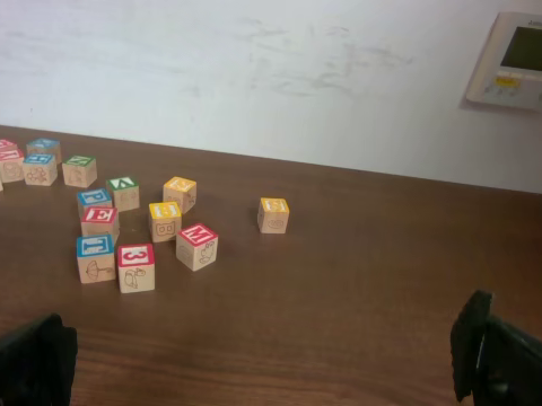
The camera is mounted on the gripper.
> Let me know the depth of point (145,388). Tell me briefly.
Maybe 25 cm.
> distance from camera to point (15,297)? Tell me briefly.
Somewhere near 29 cm.
> Please verify whether the lens is less than 60 cm from point (429,283).
Yes.
> Looking at this photo, what's the depth of point (358,91)? Answer in a sentence.
The depth is 58 cm.
> Work out how far point (221,79) is from the camera's viewpoint. Tell me briefly.
About 56 cm from the camera.
> How much farther off is point (521,263) than point (173,267)? Tell me briefly.
Looks like 11 cm.
> Let me check the distance from point (429,283) to point (173,267). Answer in a sentence.
That's roughly 27 cm.
